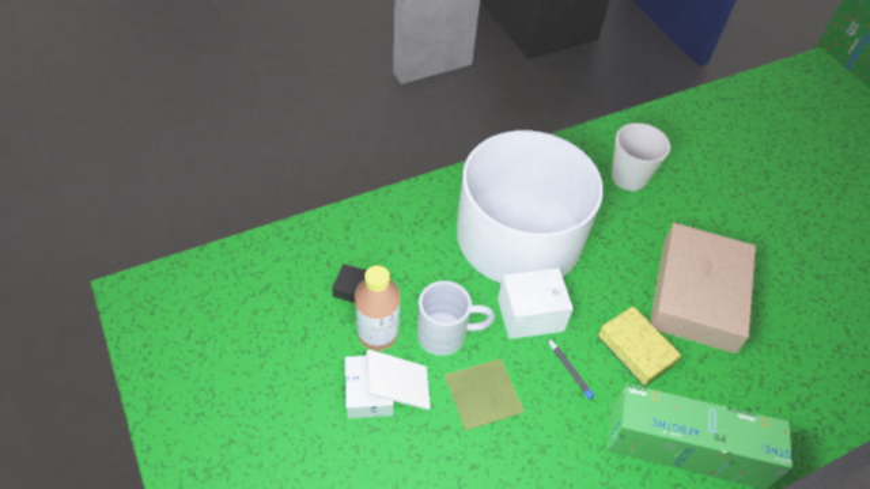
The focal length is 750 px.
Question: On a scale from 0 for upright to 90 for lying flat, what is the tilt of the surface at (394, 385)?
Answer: approximately 54 deg

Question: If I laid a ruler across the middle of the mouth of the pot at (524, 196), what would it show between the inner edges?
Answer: approximately 19.7 centimetres

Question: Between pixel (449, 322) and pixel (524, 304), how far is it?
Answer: approximately 11.7 centimetres

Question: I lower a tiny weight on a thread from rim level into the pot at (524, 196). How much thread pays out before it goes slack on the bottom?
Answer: approximately 12.8 centimetres

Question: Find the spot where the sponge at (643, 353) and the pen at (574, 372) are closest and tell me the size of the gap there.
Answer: approximately 6.3 centimetres

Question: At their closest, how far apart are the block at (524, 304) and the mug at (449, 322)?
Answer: approximately 2.6 centimetres

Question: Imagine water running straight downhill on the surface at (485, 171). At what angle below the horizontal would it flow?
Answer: approximately 89 deg

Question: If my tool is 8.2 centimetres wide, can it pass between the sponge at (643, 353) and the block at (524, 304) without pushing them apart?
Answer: no

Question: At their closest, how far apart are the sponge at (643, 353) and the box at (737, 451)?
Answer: approximately 4.6 centimetres

